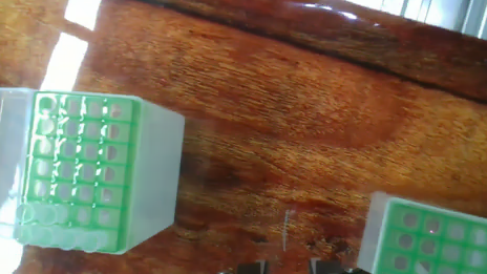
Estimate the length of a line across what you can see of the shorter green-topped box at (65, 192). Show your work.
True size ≈ 12.2 cm
Opposite edges: (62, 248), (73, 92)
Size in the image = √((73 - 62)² + (248 - 92)²) = 156 px
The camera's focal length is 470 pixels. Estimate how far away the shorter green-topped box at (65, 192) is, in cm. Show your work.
Depth = focal length × true size / size in the image = 470 × 12.2 / 156 = 36.8 cm
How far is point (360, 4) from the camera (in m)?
0.509
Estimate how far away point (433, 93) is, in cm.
50.2
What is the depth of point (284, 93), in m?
0.508
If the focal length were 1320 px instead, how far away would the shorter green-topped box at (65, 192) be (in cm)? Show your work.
Depth = focal length × true size / size in the image = 1320 × 12.2 / 156 = 103.2 cm
